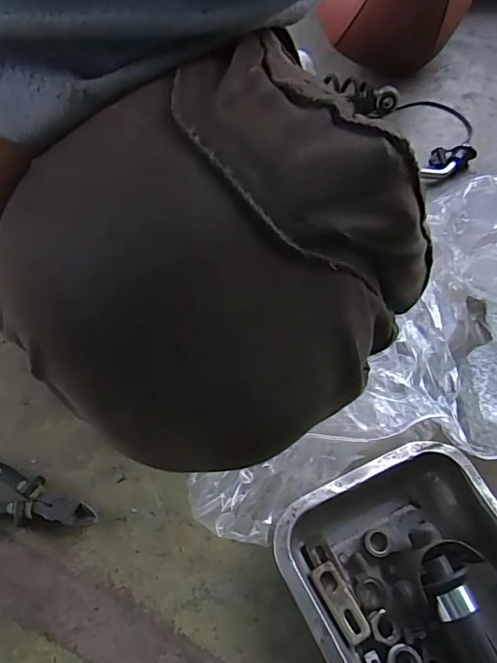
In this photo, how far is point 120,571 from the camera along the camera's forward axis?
38.2 cm

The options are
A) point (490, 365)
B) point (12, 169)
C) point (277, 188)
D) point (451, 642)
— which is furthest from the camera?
point (490, 365)

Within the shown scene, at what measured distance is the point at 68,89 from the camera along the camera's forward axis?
127 millimetres

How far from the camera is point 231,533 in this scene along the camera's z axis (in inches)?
15.84

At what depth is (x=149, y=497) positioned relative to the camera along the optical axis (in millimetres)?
415

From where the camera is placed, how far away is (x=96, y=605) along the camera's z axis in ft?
1.206

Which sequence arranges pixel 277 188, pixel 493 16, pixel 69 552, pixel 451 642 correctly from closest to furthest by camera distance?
pixel 277 188
pixel 451 642
pixel 69 552
pixel 493 16

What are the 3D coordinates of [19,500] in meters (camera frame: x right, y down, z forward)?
(-0.196, 0.145, 0.393)

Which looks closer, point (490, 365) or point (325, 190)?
point (325, 190)

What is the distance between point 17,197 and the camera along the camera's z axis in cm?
14.5

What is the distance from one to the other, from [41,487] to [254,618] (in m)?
0.212

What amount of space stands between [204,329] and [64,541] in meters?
0.351

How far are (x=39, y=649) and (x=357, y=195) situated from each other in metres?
0.414

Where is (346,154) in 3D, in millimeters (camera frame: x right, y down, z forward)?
(21, -38, 110)

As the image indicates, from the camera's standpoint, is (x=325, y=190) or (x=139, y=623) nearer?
(x=325, y=190)

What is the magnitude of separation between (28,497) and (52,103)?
363 millimetres

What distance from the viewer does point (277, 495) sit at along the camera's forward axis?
0.388 metres

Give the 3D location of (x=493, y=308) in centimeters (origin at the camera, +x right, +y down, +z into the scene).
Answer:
(26.1, -2.3, 52.3)

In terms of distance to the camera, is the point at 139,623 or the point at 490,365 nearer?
the point at 139,623

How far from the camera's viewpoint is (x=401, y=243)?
0.120 m

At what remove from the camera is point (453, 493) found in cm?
41.1

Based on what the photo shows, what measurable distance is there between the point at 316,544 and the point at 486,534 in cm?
14.2

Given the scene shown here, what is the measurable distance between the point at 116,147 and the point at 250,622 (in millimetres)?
379
